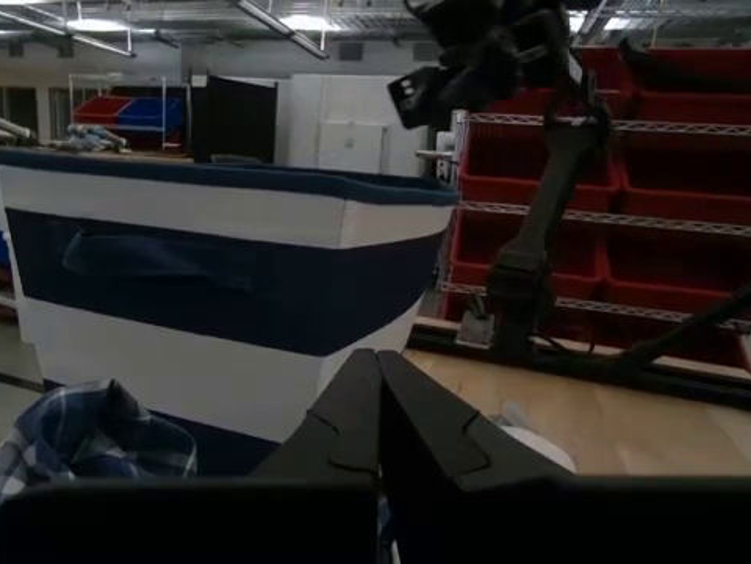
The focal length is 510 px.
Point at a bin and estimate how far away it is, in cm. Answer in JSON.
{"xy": [215, 274], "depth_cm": 29.1}
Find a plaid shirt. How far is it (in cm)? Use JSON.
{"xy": [86, 433], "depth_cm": 19.0}
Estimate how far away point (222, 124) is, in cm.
349.2
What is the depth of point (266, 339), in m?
0.300
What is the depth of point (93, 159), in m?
0.293
